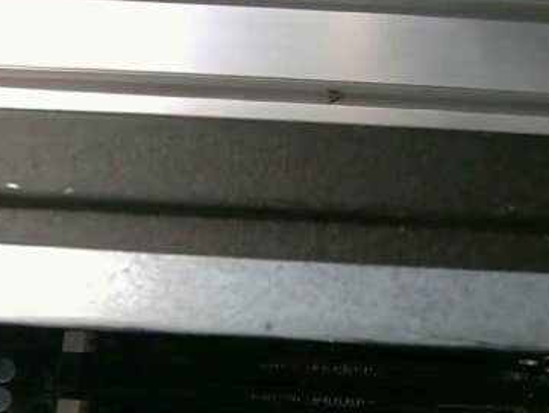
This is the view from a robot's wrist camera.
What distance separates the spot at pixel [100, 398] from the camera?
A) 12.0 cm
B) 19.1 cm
B) 19.1 cm
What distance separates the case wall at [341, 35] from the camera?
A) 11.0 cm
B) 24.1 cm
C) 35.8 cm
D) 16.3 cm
B) 24.1 cm
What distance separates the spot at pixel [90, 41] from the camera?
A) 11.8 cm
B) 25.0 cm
B) 25.0 cm
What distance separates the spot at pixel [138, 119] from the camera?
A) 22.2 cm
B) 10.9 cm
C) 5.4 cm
C) 5.4 cm
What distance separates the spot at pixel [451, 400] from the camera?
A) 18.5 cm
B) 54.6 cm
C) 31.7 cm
A) 18.5 cm
